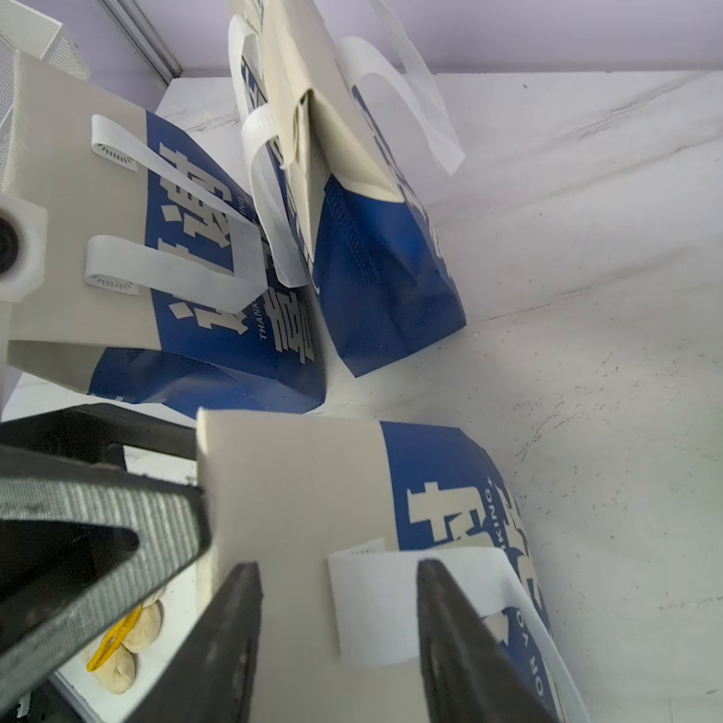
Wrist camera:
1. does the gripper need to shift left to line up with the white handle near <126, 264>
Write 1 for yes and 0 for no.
1
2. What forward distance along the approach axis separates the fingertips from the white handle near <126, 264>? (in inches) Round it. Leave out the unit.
7
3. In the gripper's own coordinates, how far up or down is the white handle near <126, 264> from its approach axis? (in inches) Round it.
up: 1
